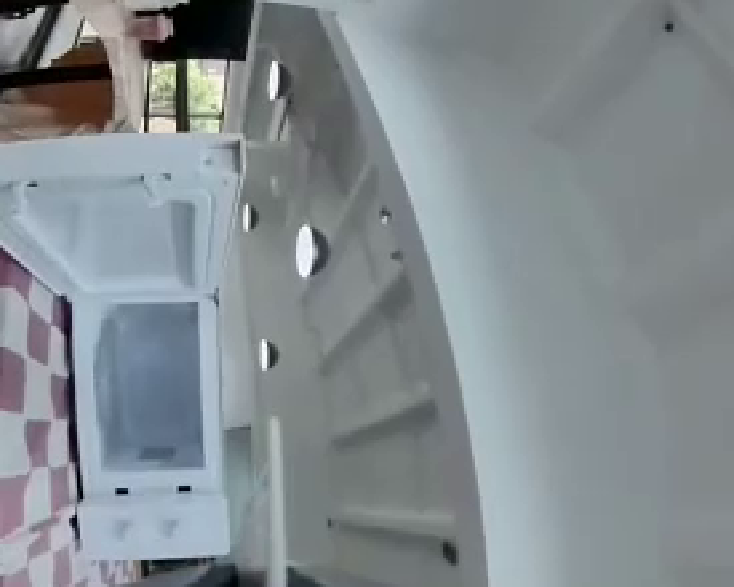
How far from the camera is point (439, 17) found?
3257 mm

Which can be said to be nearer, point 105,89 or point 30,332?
point 30,332

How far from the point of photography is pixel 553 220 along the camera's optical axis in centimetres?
281.9

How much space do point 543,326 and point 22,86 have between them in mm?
2949

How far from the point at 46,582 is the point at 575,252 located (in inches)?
121.66

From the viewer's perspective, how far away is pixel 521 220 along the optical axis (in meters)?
2.681

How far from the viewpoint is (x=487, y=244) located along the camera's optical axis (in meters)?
2.441

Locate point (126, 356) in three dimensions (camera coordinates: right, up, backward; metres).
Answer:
(-0.386, -0.095, -0.569)

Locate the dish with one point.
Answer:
[270,569]

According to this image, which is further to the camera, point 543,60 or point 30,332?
point 543,60

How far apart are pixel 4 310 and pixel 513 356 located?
2.180 metres

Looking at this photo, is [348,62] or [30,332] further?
[348,62]

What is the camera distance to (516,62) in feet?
11.218

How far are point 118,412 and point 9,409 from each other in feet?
0.800

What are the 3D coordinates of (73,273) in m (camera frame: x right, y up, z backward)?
(-0.377, 0.041, -0.438)

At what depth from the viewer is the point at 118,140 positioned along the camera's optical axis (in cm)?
27.0

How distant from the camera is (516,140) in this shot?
311.3 cm

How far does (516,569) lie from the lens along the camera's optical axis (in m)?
1.648
